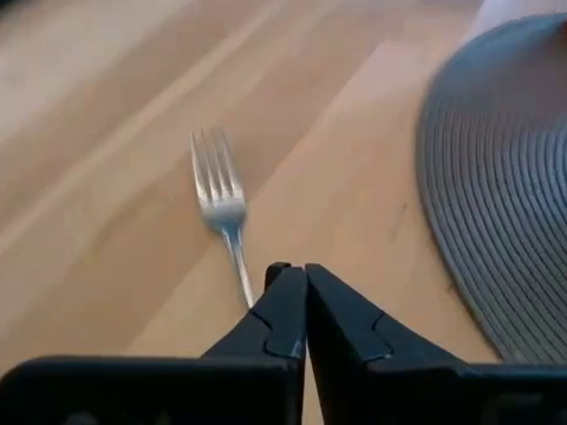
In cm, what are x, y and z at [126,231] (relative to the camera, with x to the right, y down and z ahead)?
(-9.0, 1.1, 21.2)

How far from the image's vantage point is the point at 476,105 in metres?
0.269

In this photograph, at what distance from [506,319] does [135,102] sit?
262 millimetres

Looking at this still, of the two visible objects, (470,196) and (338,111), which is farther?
(338,111)

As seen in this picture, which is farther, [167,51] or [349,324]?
[167,51]

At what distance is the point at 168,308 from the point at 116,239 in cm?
5.2

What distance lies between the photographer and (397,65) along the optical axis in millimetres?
295

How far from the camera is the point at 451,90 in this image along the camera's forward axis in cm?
27.5

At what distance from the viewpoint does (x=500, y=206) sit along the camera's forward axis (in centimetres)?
23.1

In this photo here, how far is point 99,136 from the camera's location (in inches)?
9.61

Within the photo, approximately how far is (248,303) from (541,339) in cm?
14.8

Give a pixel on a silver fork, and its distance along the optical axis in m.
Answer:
[220,206], 0.223 m

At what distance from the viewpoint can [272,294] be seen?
8.1 centimetres

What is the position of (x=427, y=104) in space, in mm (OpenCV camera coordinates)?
(97, -73, 267)

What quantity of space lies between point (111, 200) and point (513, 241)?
0.232 m

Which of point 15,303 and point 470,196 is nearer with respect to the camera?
point 15,303

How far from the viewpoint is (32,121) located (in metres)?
0.244

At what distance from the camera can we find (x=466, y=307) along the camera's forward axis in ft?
0.672
